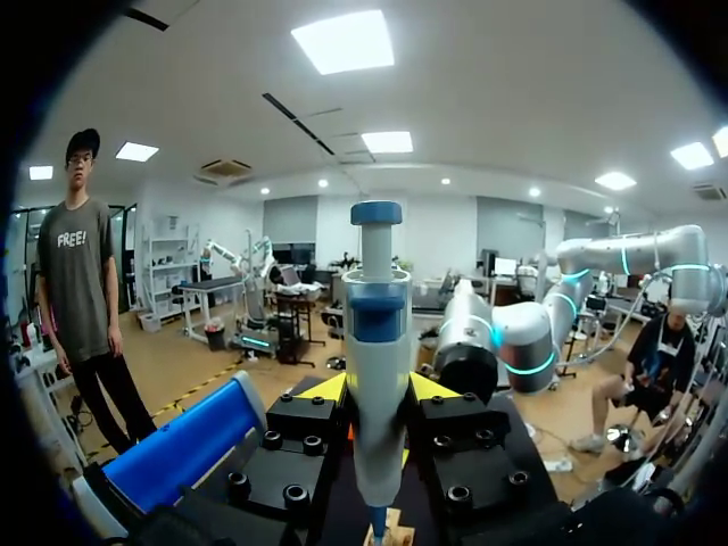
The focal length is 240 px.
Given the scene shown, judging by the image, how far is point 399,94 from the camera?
5.511 feet

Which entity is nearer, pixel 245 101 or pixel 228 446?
pixel 228 446

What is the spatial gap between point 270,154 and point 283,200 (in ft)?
9.188

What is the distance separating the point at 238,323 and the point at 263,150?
2.433 m

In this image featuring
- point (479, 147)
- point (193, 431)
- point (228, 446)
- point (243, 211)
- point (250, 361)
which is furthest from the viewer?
point (243, 211)

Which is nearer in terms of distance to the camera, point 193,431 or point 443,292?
point 193,431

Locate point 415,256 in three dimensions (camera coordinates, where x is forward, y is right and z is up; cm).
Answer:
(516.0, 87.4, 59.8)

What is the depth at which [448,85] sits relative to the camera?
144.5 cm

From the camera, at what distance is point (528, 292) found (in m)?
3.614

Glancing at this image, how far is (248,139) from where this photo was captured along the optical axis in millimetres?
2327

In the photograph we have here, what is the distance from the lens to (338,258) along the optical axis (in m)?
5.509

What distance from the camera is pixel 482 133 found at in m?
2.209

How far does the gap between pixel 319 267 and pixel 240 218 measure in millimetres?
2391

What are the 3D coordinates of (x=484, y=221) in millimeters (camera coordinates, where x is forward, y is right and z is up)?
(4880, 2421, 1404)

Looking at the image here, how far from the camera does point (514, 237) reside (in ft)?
15.728

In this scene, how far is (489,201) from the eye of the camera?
15.708 feet

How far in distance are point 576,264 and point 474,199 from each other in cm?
499.1

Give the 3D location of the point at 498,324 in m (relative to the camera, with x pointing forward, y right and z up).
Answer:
(0.375, 0.213, -0.070)

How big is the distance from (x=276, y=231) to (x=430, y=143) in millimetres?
4425

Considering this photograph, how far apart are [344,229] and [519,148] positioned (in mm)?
4036

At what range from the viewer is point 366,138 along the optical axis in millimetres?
2579

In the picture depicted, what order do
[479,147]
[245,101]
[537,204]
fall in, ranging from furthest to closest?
[537,204], [479,147], [245,101]
